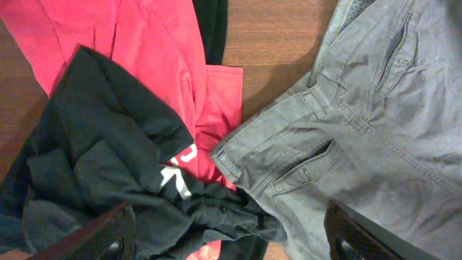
the grey cloth at (351, 141) left-right relation to gripper ... right
the grey cloth at (351, 141) forward offset from the fingertips along the tool axis ... 246 mm
